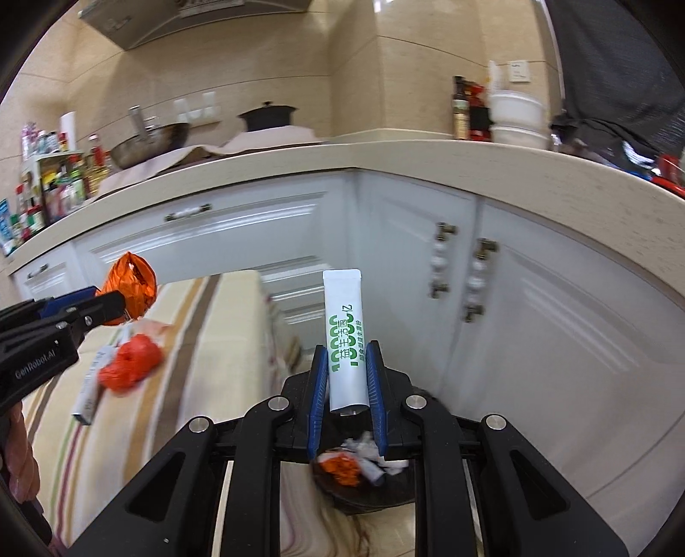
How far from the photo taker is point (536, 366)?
0.791 feet

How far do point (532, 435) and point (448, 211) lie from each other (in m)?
0.336

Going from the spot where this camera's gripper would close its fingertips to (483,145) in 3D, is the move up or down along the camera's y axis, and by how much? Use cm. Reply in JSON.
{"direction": "up", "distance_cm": 18.7}

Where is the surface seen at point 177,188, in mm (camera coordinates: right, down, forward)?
(-379, -224, 470)

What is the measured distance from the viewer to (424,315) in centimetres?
47.7

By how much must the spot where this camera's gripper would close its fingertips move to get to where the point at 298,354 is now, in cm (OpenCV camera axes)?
(-11.1, 11.8, 46.0)

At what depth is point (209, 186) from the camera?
499 millimetres

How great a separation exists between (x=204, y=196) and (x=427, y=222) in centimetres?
48.2

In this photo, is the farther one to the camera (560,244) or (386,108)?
(386,108)

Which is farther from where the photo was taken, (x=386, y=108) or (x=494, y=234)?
(x=386, y=108)

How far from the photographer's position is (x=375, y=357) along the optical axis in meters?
0.105

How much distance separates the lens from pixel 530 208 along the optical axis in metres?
0.191

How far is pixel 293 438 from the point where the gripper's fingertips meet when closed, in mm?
66

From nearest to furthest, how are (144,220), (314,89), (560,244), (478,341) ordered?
(560,244) < (478,341) < (144,220) < (314,89)

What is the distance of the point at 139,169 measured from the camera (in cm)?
53.3

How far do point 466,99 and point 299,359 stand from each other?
0.849 metres

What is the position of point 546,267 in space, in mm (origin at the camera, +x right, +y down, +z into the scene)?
(208, -21, 215)

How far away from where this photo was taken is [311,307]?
76.8 cm

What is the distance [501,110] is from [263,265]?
77.7 cm

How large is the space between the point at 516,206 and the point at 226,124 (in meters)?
1.121

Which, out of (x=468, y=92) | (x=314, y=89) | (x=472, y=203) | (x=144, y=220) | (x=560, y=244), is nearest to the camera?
(x=560, y=244)

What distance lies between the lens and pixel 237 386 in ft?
0.796

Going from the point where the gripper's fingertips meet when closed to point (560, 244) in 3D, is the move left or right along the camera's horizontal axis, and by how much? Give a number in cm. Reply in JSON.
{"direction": "right", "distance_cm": 20.7}

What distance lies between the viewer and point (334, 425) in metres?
0.504

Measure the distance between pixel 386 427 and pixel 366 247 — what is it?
0.641 metres

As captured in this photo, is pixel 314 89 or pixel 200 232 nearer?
pixel 200 232

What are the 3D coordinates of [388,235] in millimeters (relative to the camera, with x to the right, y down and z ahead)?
(91, -114, 556)
